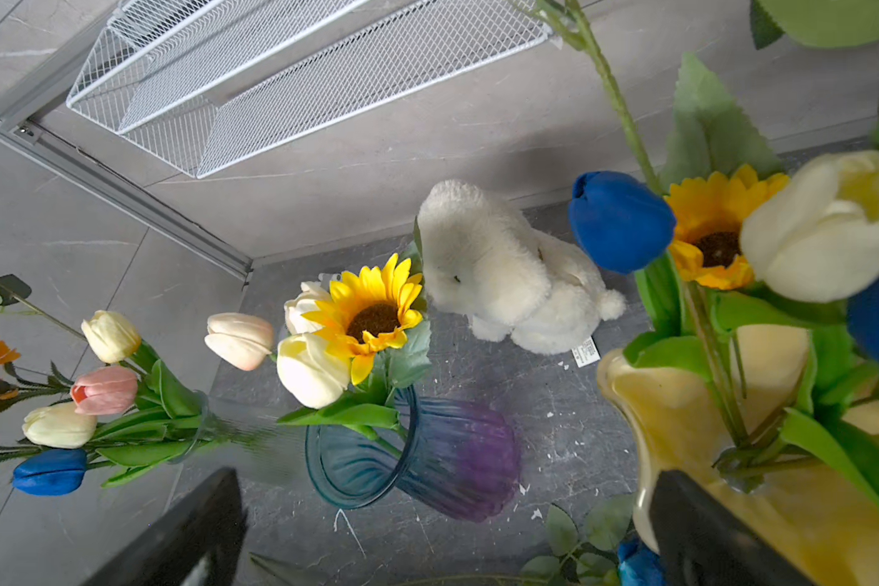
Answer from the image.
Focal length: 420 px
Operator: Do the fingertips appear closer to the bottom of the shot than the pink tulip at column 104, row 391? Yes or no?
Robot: yes
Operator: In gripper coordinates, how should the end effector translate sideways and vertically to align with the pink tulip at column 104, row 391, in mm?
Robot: left: 274 mm, then down: 150 mm
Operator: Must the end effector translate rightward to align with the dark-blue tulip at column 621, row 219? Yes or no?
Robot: yes
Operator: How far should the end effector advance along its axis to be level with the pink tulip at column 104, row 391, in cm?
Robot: 17.9 cm
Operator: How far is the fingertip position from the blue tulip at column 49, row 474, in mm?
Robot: 397 mm
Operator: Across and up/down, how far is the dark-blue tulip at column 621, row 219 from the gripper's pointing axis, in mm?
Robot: right: 61 mm, then up: 26 mm
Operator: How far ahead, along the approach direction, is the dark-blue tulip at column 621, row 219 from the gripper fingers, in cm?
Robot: 8.3 cm
